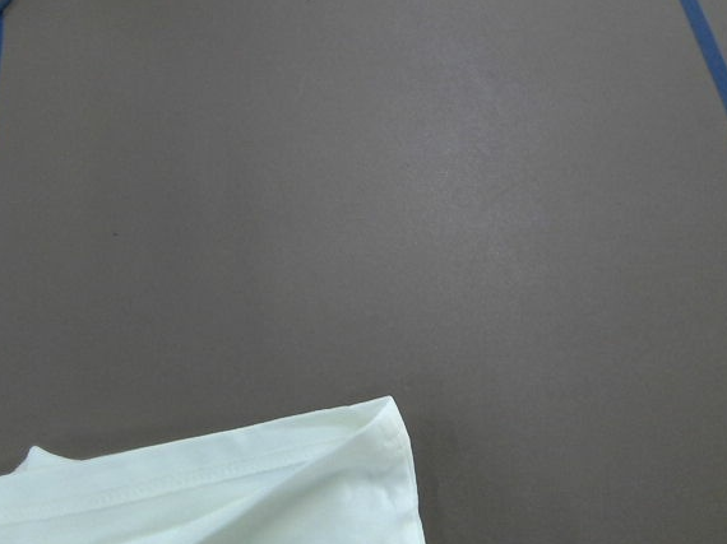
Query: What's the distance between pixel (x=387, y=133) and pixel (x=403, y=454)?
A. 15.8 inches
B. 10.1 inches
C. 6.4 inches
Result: C. 6.4 inches
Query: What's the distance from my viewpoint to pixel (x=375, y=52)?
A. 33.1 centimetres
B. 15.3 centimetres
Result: A. 33.1 centimetres
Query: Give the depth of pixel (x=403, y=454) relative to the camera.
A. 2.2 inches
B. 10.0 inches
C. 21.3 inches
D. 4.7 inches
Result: B. 10.0 inches
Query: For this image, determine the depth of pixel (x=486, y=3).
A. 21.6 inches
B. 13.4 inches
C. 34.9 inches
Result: B. 13.4 inches
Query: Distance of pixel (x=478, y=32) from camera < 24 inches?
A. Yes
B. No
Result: A. Yes
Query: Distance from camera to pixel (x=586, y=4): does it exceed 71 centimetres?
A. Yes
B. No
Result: B. No
